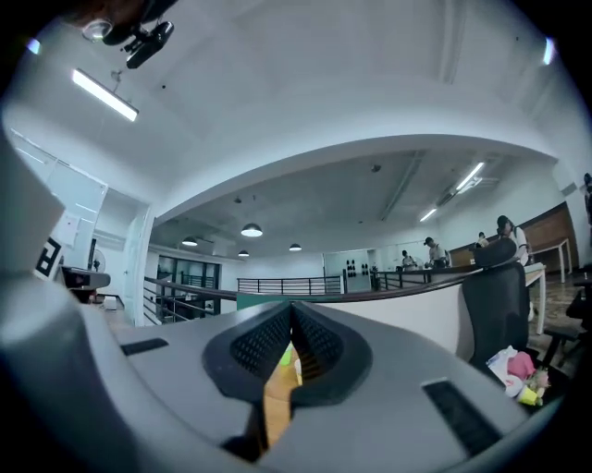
Question: is the camera less than 500 centimetres away from point column 375, row 195
Reply YES or NO.
Answer: YES.

Question: is the camera less than 290 centimetres away from point column 340, row 159
Reply YES or NO.
Answer: YES.

Question: is the camera less than 140 centimetres away from point column 278, row 191
Reply YES or NO.
Answer: NO.

Question: is the camera less than 200 centimetres away from point column 181, row 228
Reply YES or NO.
Answer: NO.

Question: is the camera less than 820 centimetres away from point column 393, row 248
Reply YES or NO.
Answer: YES.

Question: is the camera less than 470 centimetres away from point column 275, row 272
Reply YES or NO.
Answer: NO.

